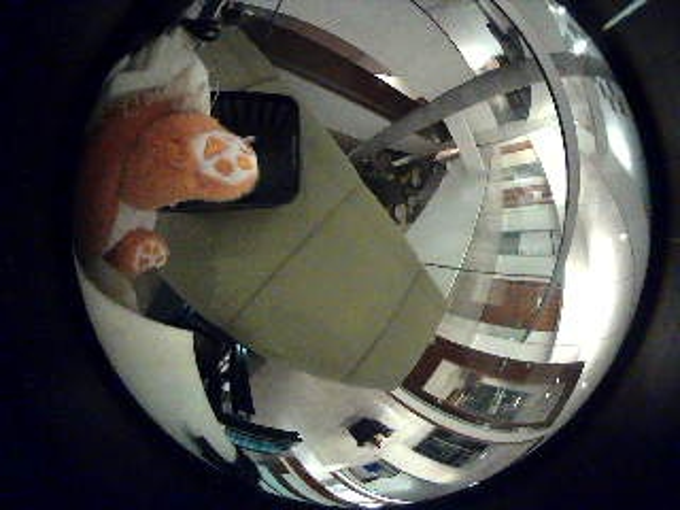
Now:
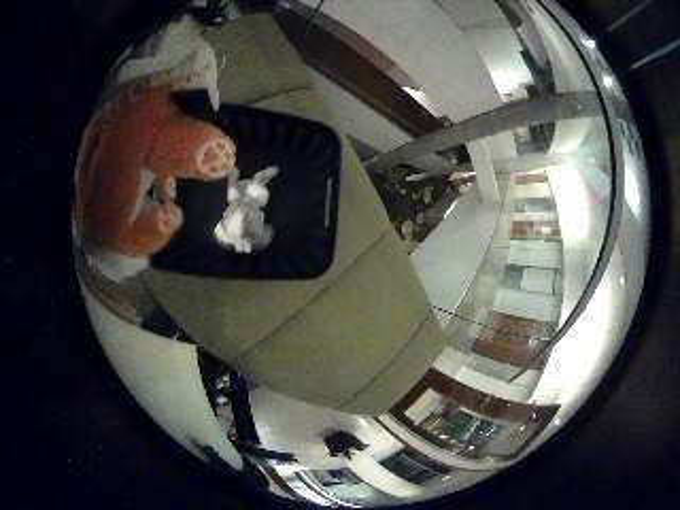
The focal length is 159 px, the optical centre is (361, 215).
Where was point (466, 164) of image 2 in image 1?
[449, 142]
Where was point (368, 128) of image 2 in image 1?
[346, 119]
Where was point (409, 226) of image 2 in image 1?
[401, 209]
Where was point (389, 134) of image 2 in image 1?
[369, 122]
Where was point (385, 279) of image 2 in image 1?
[364, 230]
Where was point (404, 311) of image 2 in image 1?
[392, 265]
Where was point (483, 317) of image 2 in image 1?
[485, 283]
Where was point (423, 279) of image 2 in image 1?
[421, 255]
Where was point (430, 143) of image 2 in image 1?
[408, 124]
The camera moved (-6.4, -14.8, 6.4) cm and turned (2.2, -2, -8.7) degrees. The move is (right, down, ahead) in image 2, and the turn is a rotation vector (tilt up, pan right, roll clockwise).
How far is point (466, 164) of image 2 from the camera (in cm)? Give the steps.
Same point in image 1: (449, 142)
Lens distortion: too large to triangulate
Depth ≈ 525.0 cm
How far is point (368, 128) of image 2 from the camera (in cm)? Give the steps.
Same point in image 1: (346, 119)
Lens distortion: too large to triangulate
Depth ≈ 408.7 cm
